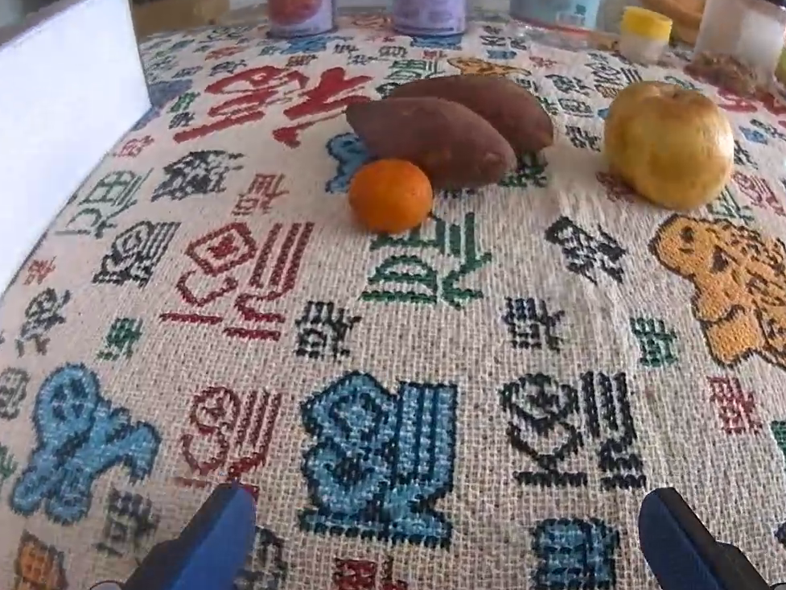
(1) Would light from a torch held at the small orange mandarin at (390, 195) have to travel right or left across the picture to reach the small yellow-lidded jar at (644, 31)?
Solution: Right
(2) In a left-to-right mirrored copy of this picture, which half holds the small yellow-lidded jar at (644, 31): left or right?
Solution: Left
